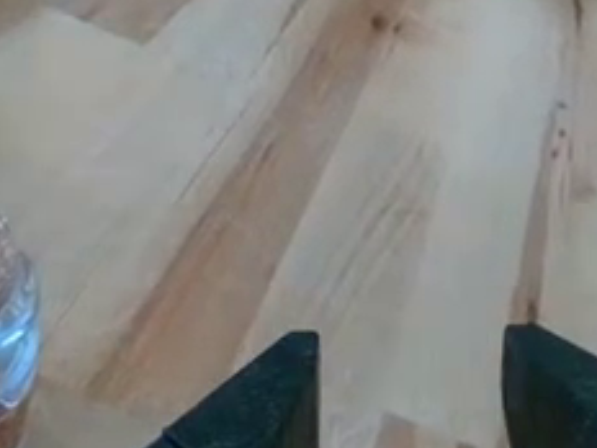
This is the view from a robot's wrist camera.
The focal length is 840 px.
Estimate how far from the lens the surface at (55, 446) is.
19.8cm.
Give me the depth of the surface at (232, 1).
38.6cm.
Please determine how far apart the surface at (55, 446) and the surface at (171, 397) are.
3.2cm.
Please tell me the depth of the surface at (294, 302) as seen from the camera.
25.5cm.
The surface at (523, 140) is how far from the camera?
36.8cm.
